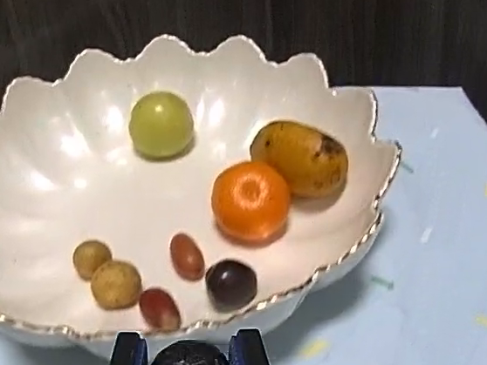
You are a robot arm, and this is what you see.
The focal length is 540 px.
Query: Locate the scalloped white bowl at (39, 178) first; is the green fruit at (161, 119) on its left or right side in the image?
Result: right
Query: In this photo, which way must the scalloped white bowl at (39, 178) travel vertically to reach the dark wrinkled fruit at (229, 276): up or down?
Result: down
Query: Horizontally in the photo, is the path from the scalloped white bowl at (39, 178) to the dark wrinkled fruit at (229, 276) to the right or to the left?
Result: right
